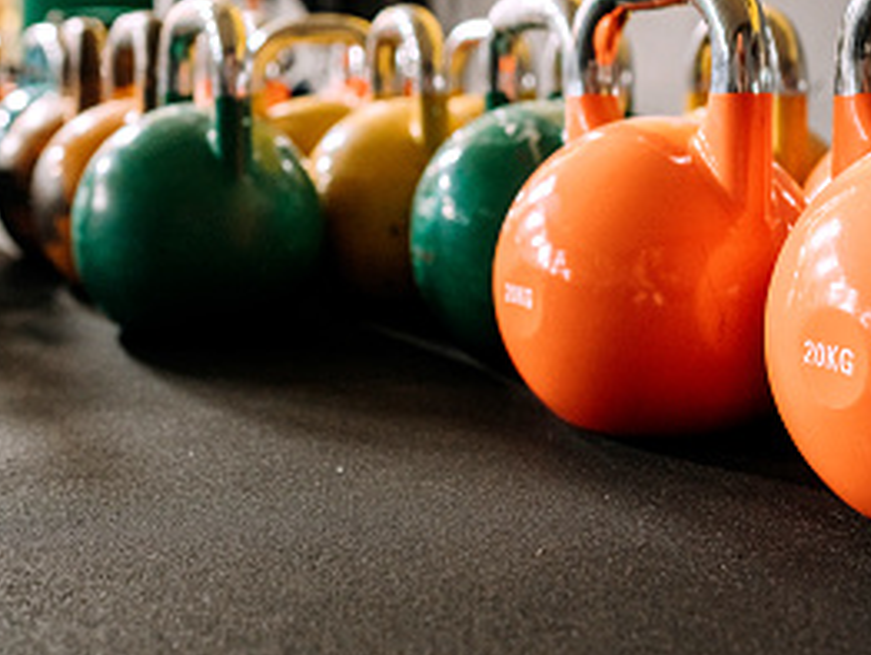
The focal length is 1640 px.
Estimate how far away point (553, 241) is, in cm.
103.5
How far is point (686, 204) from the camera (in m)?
1.004
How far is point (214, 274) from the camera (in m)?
1.291
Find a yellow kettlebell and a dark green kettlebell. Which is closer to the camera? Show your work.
Yellow kettlebell: pixel (383, 157), depth ≈ 138.3 cm
Dark green kettlebell: pixel (487, 177), depth ≈ 121.4 cm
Compare the depths: 121.4 < 138.3
Closer to the camera: dark green kettlebell
